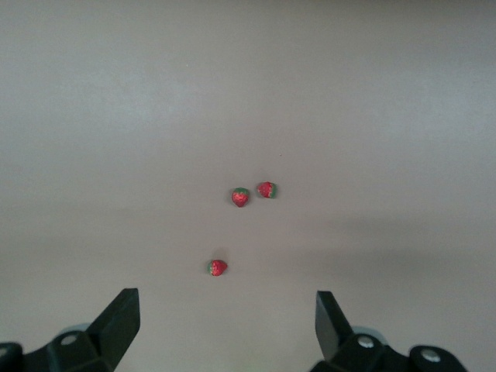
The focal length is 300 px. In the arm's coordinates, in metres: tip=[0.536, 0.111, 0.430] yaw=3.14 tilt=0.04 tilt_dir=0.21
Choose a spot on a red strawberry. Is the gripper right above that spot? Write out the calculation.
Red strawberry: pixel (240, 197)
Spot straight below the gripper: (250, 190)
Error right in the image ~ -0.019 m
Error up in the image ~ -0.010 m
Image right, in the arm's axes = (cos(yaw), sin(yaw)) = (cos(3.14), sin(3.14)) = (-1.000, 0.002)
Image up, in the arm's axes = (-sin(yaw), cos(yaw)) = (-0.002, -1.000)
Move = error right * image right + error up * image up = -0.019 * (-1.000, 0.002) + (-0.010) * (-0.002, -1.000) = (0.019, 0.010) m
New position = tip + move = (0.536, 0.111) + (0.019, 0.010) = (0.555, 0.121) m
Length of the move = sqrt(0.019**2 + 0.010**2) = 0.021 m
Lined up (within 0.02 m)? 0.021 >= 0.02, so no
